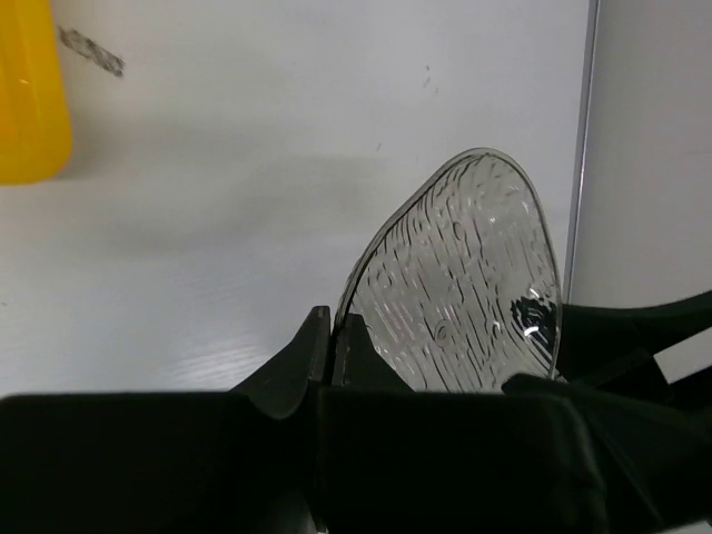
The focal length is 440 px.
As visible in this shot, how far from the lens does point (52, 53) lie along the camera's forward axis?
16.8 centimetres

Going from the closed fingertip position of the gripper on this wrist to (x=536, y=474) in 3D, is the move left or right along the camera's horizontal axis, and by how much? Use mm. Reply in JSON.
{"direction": "right", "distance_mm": 19}

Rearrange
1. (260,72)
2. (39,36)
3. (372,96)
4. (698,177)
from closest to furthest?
(39,36), (260,72), (372,96), (698,177)

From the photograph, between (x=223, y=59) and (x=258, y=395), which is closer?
(x=258, y=395)

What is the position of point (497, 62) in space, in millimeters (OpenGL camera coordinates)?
(144, 211, -439)

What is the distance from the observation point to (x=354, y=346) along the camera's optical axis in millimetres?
108

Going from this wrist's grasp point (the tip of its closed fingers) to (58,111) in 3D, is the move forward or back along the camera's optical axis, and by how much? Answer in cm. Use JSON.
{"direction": "forward", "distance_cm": 2.2}

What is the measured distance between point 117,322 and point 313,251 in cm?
14.1

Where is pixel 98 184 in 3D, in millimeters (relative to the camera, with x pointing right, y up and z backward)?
(-140, 47, -236)

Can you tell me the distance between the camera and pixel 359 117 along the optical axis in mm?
341

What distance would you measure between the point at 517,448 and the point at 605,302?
727 millimetres

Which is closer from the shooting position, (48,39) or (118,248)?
(48,39)

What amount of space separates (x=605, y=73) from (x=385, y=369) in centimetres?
69.3

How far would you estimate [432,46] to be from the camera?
37.7 centimetres

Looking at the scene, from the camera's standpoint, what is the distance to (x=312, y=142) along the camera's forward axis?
0.317 metres

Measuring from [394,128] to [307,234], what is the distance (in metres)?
0.120

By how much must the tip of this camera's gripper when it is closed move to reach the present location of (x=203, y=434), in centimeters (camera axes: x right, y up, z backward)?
(-0.6, 0.3, 11.4)

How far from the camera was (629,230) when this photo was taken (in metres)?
0.619

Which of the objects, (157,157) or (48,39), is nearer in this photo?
(48,39)

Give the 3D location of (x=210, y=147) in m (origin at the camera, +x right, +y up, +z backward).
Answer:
(-0.091, 0.077, -0.272)

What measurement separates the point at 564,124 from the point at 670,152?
0.157 meters

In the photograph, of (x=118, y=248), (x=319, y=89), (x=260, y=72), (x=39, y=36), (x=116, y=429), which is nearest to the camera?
(x=116, y=429)

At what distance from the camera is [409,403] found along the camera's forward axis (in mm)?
34

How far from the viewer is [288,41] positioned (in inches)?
11.55

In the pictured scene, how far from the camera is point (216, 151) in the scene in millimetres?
274

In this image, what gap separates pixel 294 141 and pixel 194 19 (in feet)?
0.307

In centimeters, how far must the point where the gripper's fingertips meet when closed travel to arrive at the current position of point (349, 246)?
20.9
